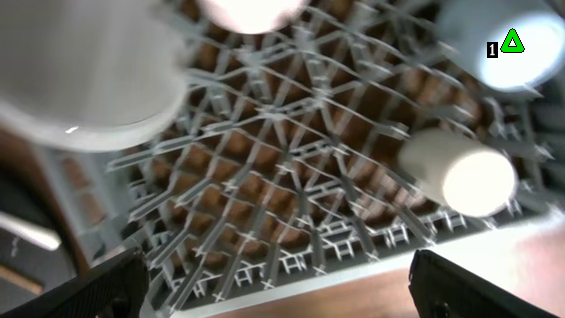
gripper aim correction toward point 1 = right: 16.7 cm and up: 6.4 cm
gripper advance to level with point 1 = 15.1 cm
